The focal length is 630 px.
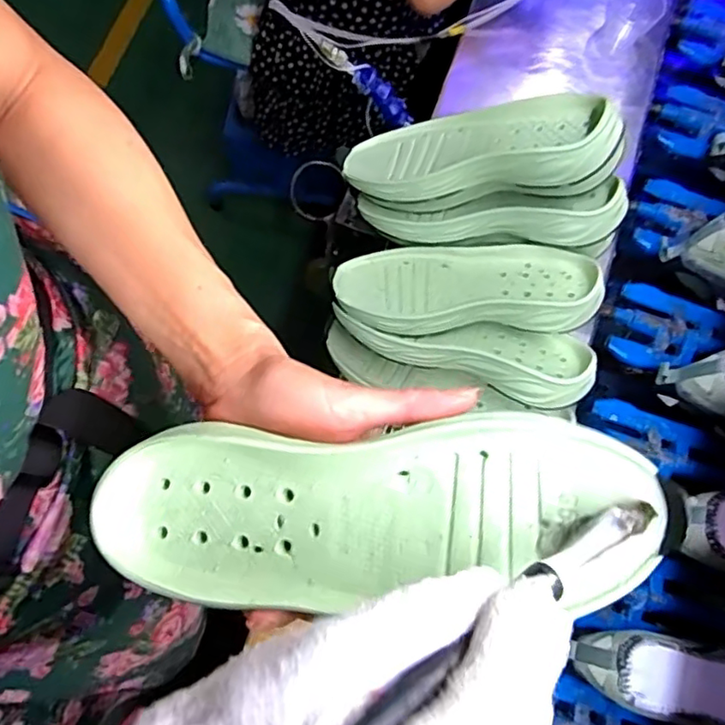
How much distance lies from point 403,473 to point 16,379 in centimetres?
16.6

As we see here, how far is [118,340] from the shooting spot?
1.262 feet

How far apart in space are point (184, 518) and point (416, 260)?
0.371 meters

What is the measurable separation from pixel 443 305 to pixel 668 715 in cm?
39.1

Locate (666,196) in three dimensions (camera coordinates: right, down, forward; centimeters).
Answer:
(35.3, -19.2, 72.6)

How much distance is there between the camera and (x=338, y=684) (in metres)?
0.190

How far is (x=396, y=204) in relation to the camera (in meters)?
0.577

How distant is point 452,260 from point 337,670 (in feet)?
1.476

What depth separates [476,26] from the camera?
732 millimetres

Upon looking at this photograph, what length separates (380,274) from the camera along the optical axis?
1.918 ft

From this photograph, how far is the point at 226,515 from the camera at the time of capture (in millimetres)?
288

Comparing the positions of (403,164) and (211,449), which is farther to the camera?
(403,164)

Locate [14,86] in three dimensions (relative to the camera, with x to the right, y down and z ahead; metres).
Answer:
(-0.179, -0.141, 0.321)

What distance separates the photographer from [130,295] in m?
0.330

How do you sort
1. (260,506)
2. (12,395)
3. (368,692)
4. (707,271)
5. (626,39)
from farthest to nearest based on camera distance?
(626,39)
(707,271)
(260,506)
(12,395)
(368,692)

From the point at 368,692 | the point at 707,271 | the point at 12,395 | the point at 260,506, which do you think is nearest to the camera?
the point at 368,692

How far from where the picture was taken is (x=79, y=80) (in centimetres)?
34.8

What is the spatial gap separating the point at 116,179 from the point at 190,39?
0.722 meters

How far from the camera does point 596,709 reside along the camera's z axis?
0.587 m

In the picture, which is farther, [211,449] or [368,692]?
[211,449]

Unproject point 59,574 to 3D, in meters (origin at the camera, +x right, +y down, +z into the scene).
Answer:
(-0.168, 0.118, 0.347)

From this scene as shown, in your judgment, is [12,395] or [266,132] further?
[266,132]

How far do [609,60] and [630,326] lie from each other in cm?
32.1
